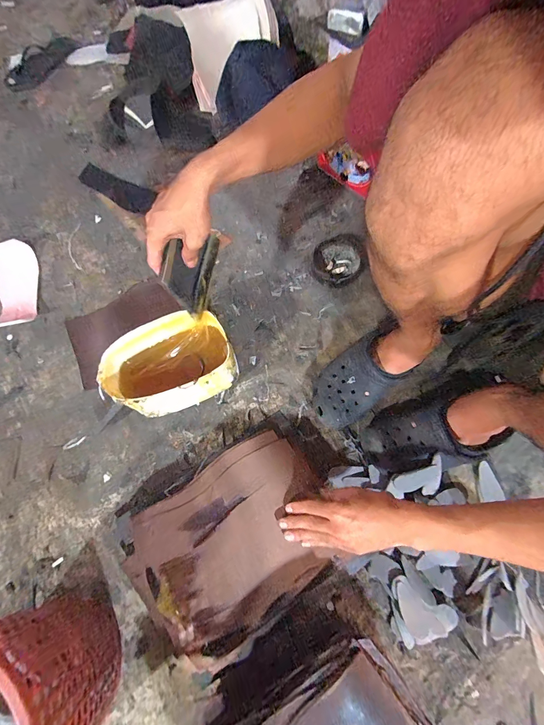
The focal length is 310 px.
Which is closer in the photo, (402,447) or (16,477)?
(402,447)

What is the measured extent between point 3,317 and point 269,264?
0.55m

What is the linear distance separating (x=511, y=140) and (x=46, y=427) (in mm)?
729

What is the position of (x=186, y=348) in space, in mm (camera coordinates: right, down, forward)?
(-148, -23, 540)

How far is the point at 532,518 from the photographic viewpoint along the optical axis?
331 mm

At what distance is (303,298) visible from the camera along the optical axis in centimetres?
65.3

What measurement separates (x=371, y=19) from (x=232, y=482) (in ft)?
2.49

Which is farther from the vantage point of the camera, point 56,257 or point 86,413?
point 56,257

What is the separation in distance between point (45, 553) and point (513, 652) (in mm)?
728

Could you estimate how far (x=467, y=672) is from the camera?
44.9 cm

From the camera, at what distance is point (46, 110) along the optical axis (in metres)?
0.92

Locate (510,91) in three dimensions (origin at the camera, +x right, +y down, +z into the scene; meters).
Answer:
(0.109, -0.124, 0.145)

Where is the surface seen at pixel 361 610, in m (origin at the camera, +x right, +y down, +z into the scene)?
(0.136, 0.376, 0.478)

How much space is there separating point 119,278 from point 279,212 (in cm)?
38.5

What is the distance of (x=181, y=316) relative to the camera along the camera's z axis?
1.665ft

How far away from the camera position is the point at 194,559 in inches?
18.07

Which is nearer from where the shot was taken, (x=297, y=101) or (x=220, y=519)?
(x=297, y=101)

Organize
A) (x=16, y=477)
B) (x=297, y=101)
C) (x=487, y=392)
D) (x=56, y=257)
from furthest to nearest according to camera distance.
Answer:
(x=56, y=257) → (x=16, y=477) → (x=487, y=392) → (x=297, y=101)

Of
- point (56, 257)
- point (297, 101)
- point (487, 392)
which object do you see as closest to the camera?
point (297, 101)

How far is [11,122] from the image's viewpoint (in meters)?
0.88

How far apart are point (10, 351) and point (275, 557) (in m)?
0.64

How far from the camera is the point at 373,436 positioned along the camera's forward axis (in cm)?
52.7

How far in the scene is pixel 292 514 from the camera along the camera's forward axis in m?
0.46
